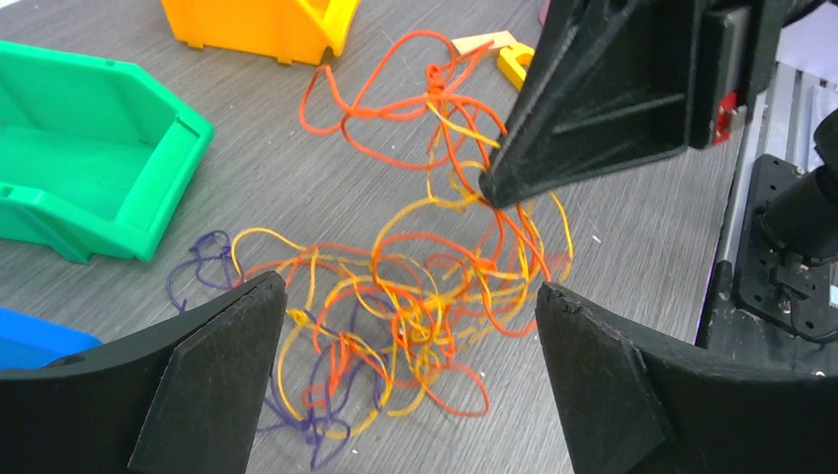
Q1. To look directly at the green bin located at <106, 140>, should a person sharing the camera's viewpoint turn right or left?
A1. left

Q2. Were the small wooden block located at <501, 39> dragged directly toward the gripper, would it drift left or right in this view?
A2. left

